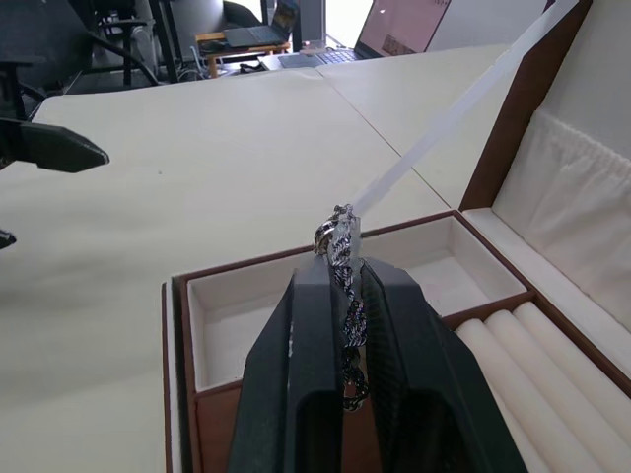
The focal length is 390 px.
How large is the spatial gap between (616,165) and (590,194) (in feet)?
0.054

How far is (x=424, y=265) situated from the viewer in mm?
231

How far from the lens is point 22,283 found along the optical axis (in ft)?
0.852

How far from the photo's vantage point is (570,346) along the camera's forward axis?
0.150 metres

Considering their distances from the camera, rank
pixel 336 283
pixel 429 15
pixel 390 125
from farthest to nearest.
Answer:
pixel 429 15 → pixel 390 125 → pixel 336 283

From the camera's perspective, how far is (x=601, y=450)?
0.404 feet

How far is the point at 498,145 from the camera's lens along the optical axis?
20.4 cm

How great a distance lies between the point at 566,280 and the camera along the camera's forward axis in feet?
0.599

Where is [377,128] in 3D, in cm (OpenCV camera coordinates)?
(6.7, -11.5, 42.0)

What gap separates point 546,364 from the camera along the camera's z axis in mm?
145

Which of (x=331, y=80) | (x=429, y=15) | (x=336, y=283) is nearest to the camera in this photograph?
(x=336, y=283)

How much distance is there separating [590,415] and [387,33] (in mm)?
1051

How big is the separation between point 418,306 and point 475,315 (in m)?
0.109

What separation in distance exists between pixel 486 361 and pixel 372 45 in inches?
41.94

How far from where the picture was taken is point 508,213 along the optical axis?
8.50 inches

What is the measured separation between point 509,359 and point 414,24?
0.969 meters

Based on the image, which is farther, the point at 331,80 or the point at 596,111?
the point at 331,80

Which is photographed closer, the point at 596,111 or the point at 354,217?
the point at 354,217

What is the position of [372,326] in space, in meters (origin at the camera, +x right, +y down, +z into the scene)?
(0.012, 0.019, 0.079)

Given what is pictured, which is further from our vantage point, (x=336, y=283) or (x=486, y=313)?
(x=486, y=313)

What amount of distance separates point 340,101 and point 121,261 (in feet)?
1.078

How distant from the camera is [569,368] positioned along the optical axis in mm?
144

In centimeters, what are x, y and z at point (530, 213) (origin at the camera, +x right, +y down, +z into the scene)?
(11.3, -1.1, 20.1)
